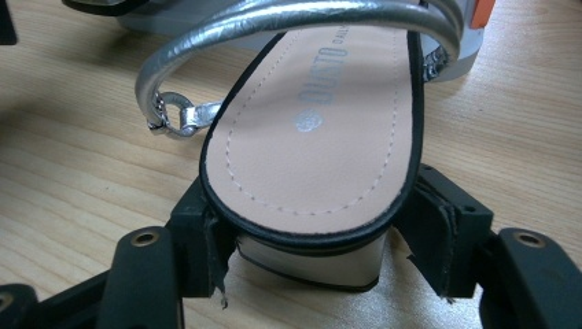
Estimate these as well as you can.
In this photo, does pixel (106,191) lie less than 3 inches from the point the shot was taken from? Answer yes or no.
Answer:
No
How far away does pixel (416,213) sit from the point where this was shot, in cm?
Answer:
7.6 centimeters
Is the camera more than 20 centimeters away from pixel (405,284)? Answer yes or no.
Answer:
No
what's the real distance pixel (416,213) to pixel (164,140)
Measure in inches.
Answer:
4.7 inches
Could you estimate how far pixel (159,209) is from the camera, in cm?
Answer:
12.4 centimeters
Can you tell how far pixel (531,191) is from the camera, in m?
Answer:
0.112 meters
